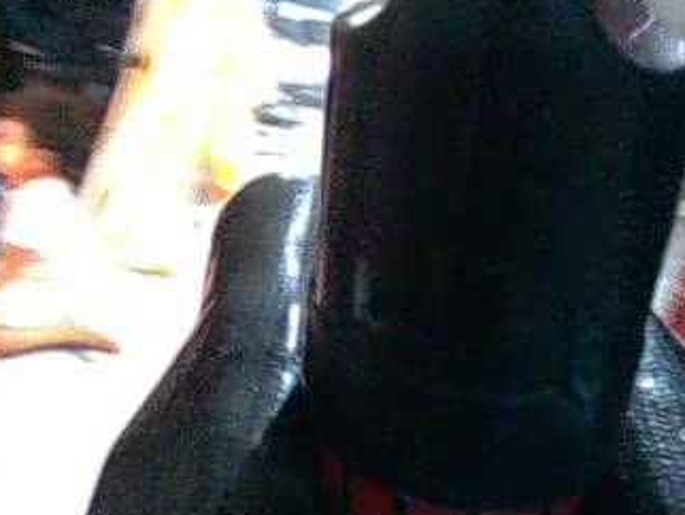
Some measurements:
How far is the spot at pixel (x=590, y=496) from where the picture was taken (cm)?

Somewhere near 6.2 cm.

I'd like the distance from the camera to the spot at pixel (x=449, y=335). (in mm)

Maybe 55 mm.

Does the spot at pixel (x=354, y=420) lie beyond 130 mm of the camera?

no

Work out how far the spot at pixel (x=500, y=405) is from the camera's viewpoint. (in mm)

Its depth is about 56 mm.

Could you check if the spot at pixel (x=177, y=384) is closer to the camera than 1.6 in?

no

